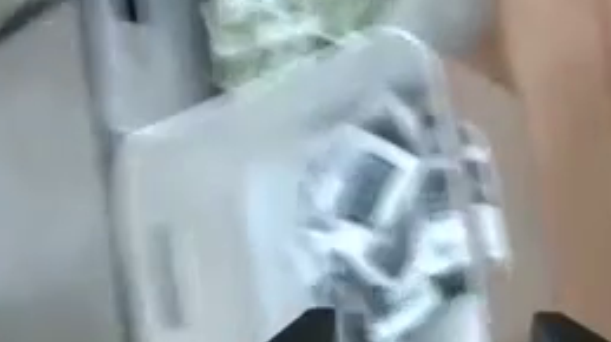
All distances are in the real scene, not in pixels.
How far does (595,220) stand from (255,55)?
0.20m

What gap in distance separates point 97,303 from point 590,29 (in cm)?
189.4

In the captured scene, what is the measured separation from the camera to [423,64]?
31.4cm

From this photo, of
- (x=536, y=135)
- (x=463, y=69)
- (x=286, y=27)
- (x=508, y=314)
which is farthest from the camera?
(x=286, y=27)

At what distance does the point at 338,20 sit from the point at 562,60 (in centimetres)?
10.2

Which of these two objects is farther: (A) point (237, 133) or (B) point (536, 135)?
(A) point (237, 133)

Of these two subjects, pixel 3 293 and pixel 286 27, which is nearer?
pixel 286 27

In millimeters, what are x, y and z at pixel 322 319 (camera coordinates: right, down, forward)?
(2, 20, 101)

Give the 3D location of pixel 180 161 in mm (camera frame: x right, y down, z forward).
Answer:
(-64, -4, 409)

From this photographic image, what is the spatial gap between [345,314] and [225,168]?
4.28 inches

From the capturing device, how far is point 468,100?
0.29 metres

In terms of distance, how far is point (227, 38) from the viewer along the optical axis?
432 mm

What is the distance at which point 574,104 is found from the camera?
32.5 centimetres

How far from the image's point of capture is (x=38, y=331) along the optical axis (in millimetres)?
2235

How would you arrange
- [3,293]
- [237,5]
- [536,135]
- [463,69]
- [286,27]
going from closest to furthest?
[463,69], [536,135], [286,27], [237,5], [3,293]

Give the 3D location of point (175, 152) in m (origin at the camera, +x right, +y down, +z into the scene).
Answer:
(-0.066, -0.009, 0.403)

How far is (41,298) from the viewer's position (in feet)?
7.34

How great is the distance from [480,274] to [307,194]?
0.490 feet

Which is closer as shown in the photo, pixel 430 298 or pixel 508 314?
pixel 508 314

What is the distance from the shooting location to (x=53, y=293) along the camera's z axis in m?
2.19

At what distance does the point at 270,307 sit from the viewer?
1.424 ft

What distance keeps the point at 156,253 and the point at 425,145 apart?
155 millimetres

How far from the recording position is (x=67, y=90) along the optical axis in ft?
7.09
